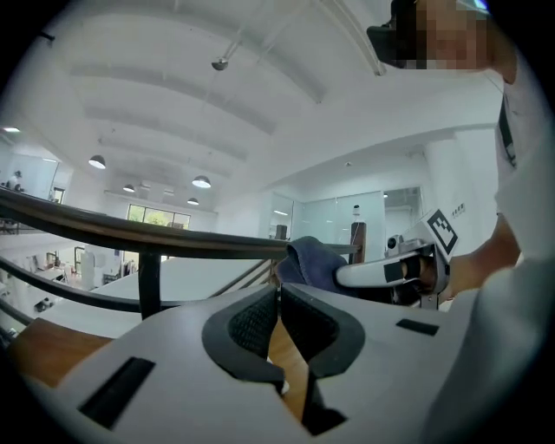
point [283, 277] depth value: 0.5 feet
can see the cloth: Y
